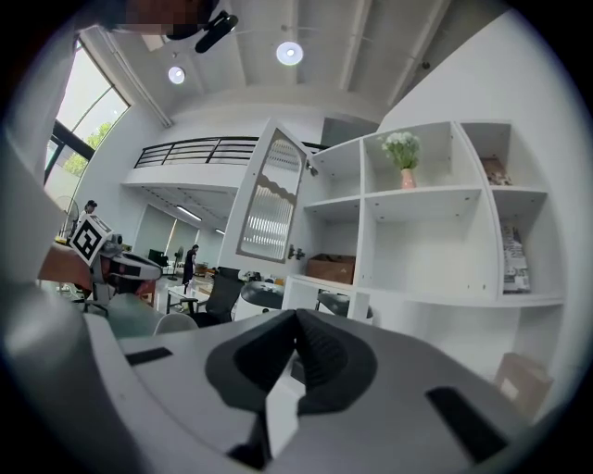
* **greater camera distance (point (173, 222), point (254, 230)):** Point (173, 222)
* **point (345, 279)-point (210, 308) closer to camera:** Point (345, 279)
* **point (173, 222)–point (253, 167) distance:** 269.3 inches
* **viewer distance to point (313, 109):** 108.4 inches
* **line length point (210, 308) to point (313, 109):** 180.8 inches
